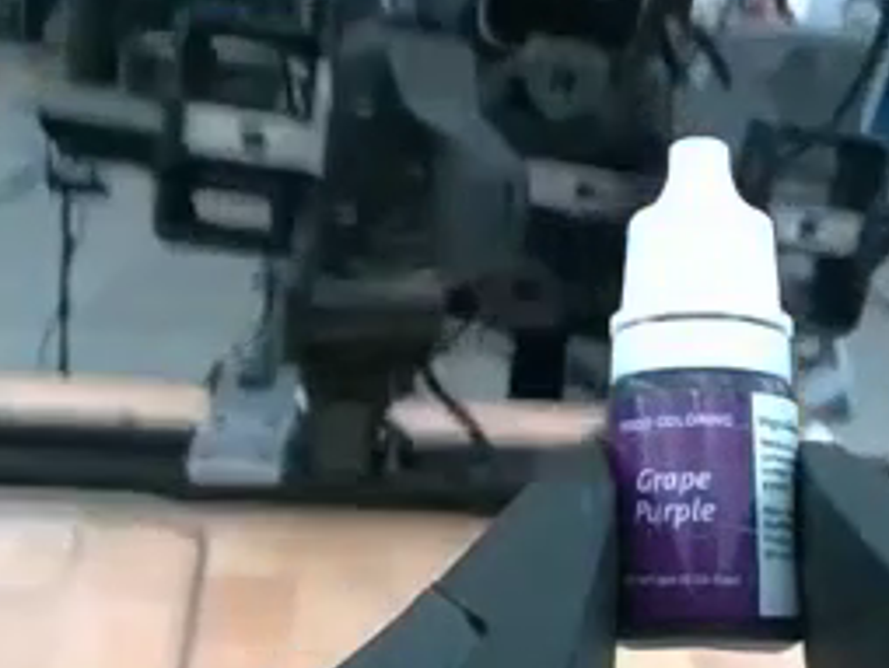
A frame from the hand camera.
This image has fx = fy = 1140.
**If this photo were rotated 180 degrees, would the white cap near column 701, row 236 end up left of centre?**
Yes.

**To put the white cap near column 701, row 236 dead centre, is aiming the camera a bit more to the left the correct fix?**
No.

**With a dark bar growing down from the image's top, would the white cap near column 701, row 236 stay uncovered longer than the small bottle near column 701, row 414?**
No.

